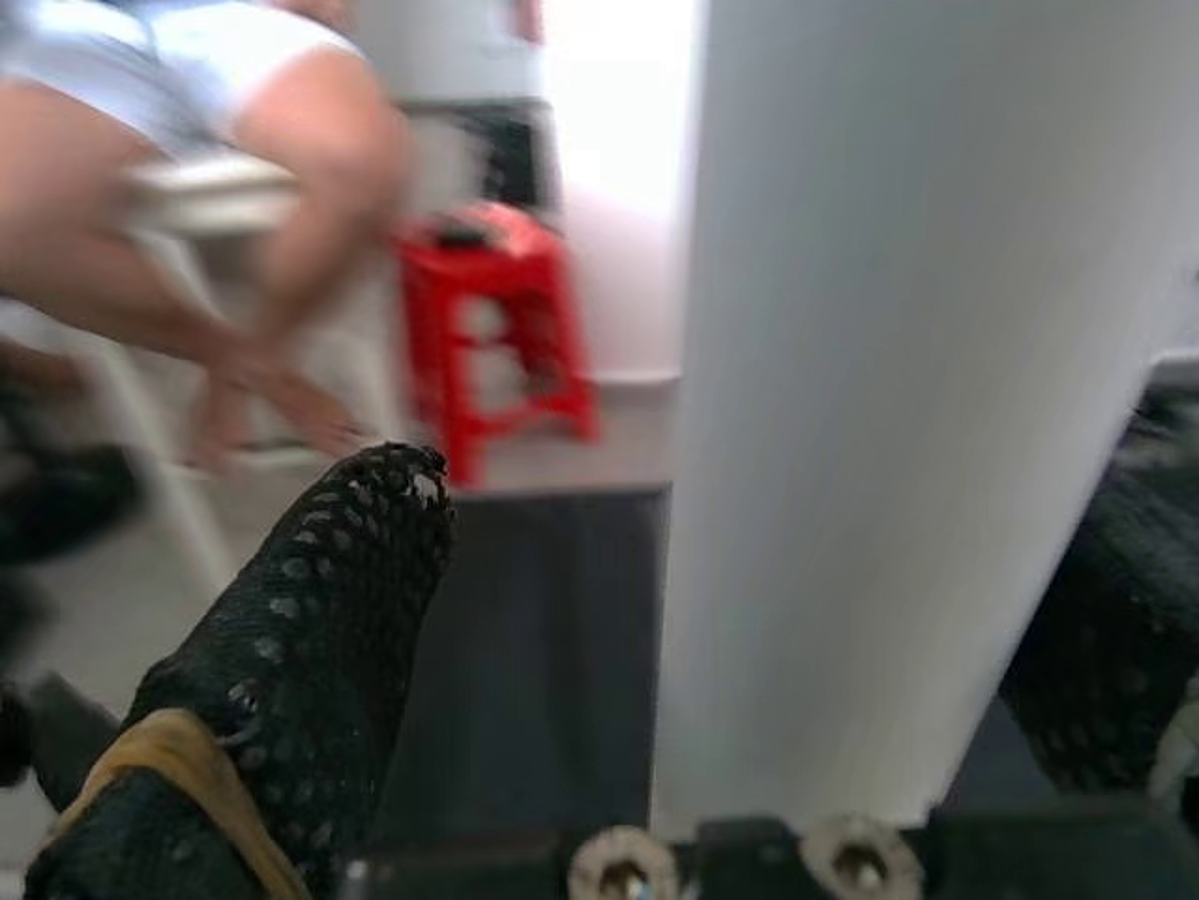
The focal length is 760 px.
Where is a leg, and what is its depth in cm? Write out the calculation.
Location: (898, 374)
Edge pixels: (680, 396), (1119, 430)
Span in the image = sqrt((1119 - 680)^2 + (430 - 396)^2) = 440 px
Physical span ≈ 3.5 cm
Depth = focal length * physical span / span in the image = 760 * 3.5 / 440 = 6.0 cm
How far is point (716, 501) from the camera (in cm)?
6.4
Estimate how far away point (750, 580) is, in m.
0.065
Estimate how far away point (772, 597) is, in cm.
6.5
